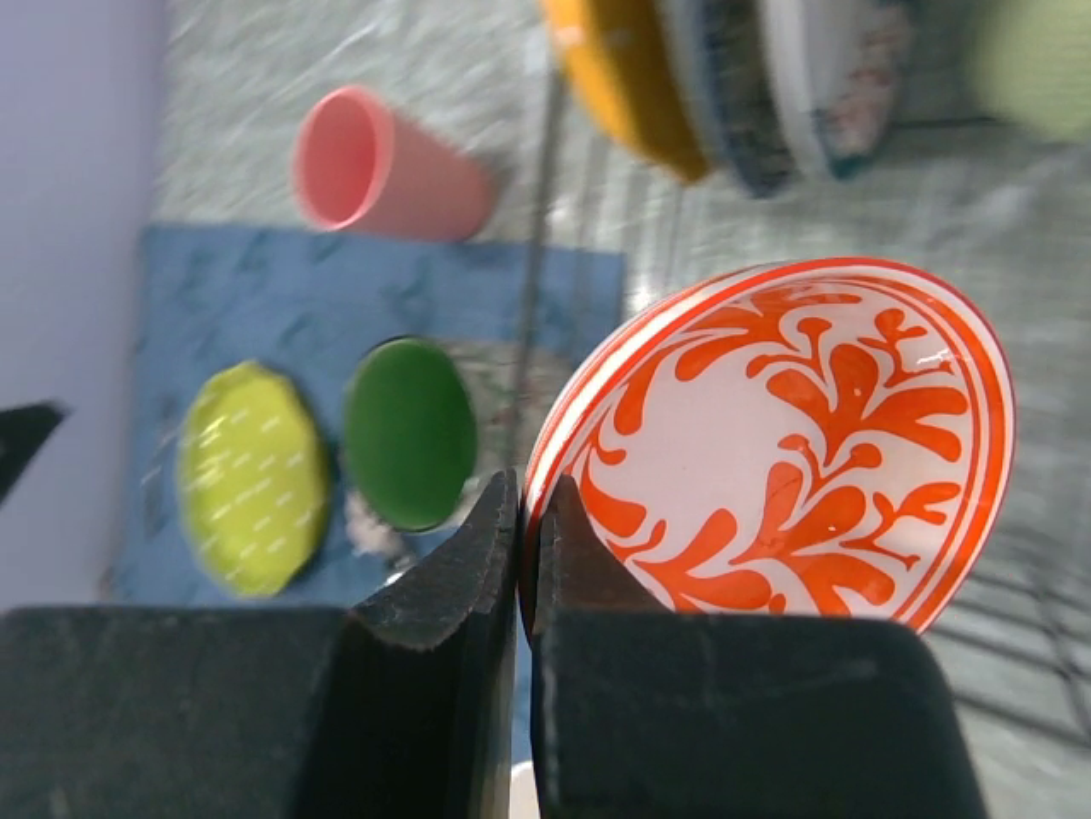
To push the pink cup off the farther of the photo's left and right edges, which side of it do I poke, left or right? -> left
If the image were mirrored left to right before planning, on which side, right or left, would the pink cup appear? -> right
To hold on to the part of the red-patterned bowl at (790,439) with a single half-width crop, which side should I cut away, right or left? -> left
